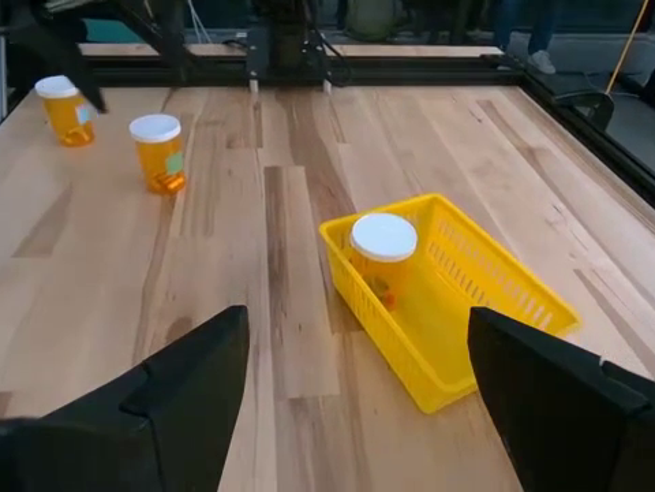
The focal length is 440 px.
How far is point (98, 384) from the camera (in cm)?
28.6
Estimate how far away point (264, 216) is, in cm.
42.4
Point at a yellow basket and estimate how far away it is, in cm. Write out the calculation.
Location: (466, 275)
Endpoints: (367, 332), (495, 242)
Span in pixels = √((495 − 367)² + (332 − 242)²) = 156 px
Physical span ≈ 11.5 cm
Depth = focal length × physical span / span in pixels = 440 × 11.5 / 156 = 32.4 cm
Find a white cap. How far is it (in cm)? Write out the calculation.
Location: (384, 231)
Endpoints: (351, 237), (416, 237)
Span in pixels = 416 − 351 = 65 px
Physical span ≈ 4.5 cm
Depth = focal length × physical span / span in pixels = 440 × 4.5 / 65 = 30.5 cm
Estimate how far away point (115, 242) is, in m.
0.39
